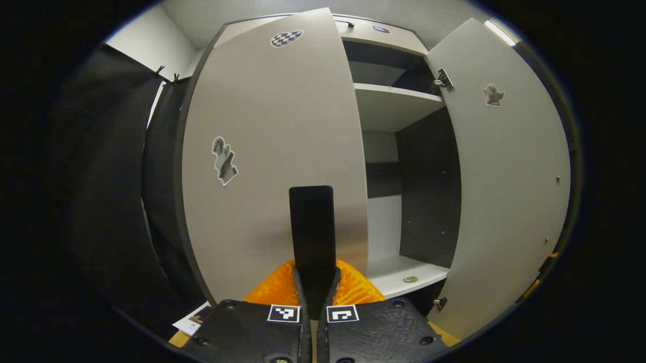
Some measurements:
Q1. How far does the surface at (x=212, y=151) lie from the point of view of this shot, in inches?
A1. 8.4 inches, roughly.

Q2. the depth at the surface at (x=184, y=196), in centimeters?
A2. Depth: 20.4 centimeters.

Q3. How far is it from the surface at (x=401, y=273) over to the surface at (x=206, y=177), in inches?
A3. 19.6 inches

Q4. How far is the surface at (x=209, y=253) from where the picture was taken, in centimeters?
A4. About 20.7 centimeters from the camera.

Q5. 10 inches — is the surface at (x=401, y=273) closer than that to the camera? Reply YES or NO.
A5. NO.

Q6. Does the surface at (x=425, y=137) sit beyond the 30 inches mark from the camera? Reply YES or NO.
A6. NO.

